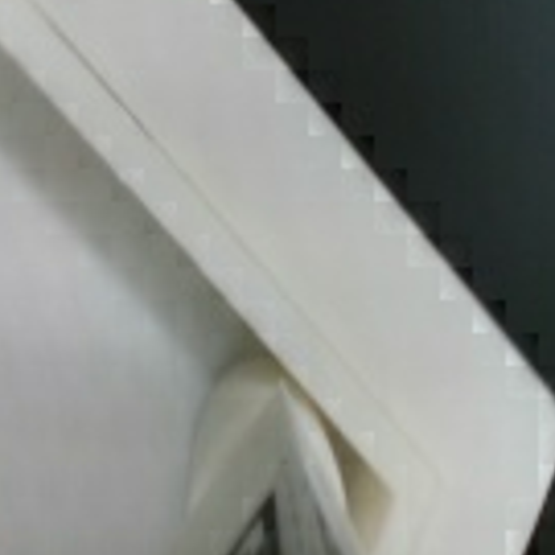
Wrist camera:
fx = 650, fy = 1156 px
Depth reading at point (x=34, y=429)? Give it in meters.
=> Depth: 0.146 meters.
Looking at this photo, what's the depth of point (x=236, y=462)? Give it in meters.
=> That's 0.111 meters.
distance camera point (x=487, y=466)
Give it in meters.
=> 0.129 meters or so.
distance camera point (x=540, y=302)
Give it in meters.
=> 0.158 meters.
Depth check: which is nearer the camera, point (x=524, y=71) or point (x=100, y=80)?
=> Point (x=100, y=80) is the nearer one.
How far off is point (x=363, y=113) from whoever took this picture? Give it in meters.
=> About 0.150 meters from the camera.
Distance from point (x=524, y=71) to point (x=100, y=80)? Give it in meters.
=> The distance is about 0.096 meters.
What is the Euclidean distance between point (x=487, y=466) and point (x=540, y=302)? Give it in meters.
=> roughly 0.040 meters
